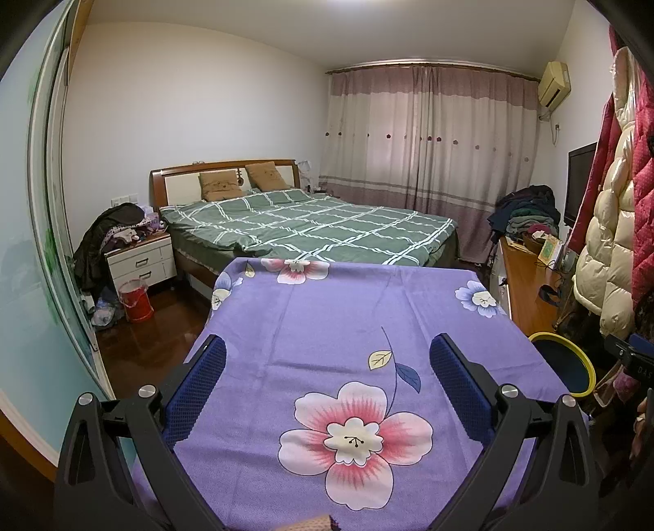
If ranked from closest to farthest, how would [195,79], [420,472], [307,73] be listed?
[420,472], [195,79], [307,73]

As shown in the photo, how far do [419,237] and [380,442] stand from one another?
4.892 feet

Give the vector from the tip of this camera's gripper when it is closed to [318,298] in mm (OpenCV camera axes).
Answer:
(-13, 25, 387)

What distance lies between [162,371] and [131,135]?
1.963 m

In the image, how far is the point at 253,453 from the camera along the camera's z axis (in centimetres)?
20.7

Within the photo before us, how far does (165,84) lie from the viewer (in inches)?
60.20

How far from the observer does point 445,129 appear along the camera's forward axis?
249.8 centimetres

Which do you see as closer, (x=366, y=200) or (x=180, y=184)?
(x=180, y=184)

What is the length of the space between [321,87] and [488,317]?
3.931 meters

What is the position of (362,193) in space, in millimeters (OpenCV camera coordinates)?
(539, -1071, 3405)

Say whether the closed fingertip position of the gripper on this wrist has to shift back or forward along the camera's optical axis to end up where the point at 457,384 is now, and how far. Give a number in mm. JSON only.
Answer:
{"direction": "back", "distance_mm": 46}

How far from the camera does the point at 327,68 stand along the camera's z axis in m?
3.005

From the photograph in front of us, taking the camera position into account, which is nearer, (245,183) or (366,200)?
(245,183)

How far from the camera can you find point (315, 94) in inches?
120.70

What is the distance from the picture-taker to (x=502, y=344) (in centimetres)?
37.0

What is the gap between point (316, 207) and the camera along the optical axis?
7.969 ft

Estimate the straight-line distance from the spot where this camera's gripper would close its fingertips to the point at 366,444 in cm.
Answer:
19.0

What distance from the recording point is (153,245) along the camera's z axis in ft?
5.402

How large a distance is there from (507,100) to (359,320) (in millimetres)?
3315

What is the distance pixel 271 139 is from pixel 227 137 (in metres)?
0.645

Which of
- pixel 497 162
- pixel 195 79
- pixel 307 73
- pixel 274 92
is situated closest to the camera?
pixel 195 79

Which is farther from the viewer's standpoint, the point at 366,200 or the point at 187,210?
the point at 366,200

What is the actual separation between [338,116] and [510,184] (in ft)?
8.442

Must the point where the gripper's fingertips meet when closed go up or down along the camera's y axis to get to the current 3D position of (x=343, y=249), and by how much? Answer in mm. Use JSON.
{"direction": "up", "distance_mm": 136}

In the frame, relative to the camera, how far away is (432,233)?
168.7 cm

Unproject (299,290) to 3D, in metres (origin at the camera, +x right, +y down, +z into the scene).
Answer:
(-0.056, 0.045, 0.547)

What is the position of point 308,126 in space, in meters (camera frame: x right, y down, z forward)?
(-0.230, -2.055, 3.183)
